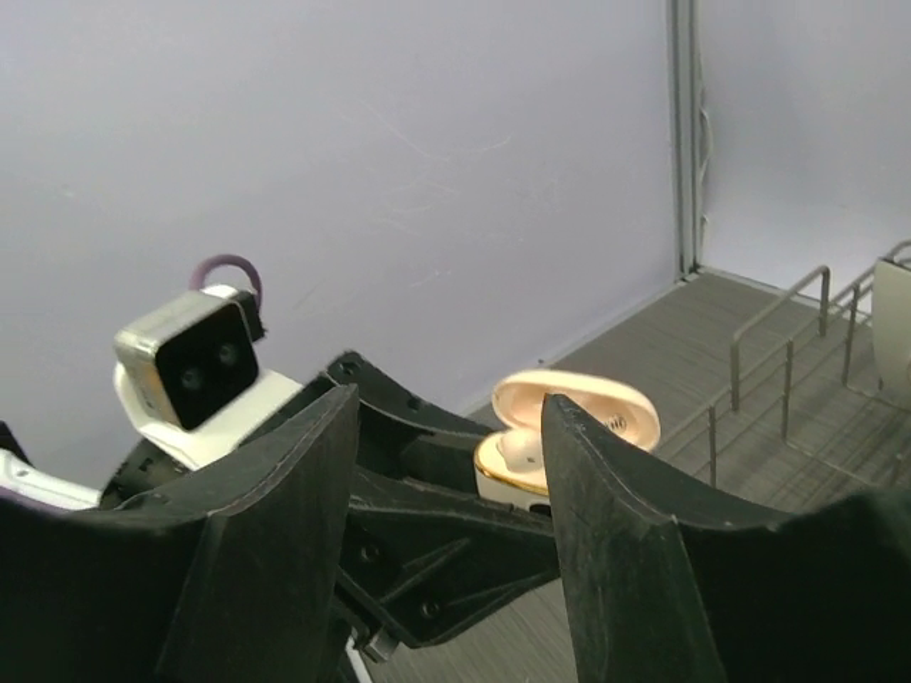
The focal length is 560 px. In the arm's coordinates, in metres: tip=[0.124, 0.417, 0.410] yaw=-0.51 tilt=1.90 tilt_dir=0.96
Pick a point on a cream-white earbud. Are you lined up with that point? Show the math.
Cream-white earbud: at (520, 448)
Where the gripper would land if lowered straight down: (485, 522)
Offset right in the picture: about 0.016 m
Offset up in the picture: about 0.013 m
Picture right, in the arm's axes = (cos(yaw), sin(yaw)) = (cos(-0.51), sin(-0.51)) = (0.873, -0.488)
Picture up, in the arm's axes = (-sin(yaw), cos(yaw)) = (0.488, 0.873)
Move = offset right * picture right + offset up * picture up = 0.016 * (0.873, -0.488) + 0.013 * (0.488, 0.873) = (0.020, 0.004) m
Target = tip + move = (0.124, 0.417) + (0.020, 0.004) = (0.144, 0.421) m
Length of the move = sqrt(0.020^2 + 0.004^2) = 0.02040 m
Lined up (within 0.02 m)? 0.02040 >= 0.02, so no
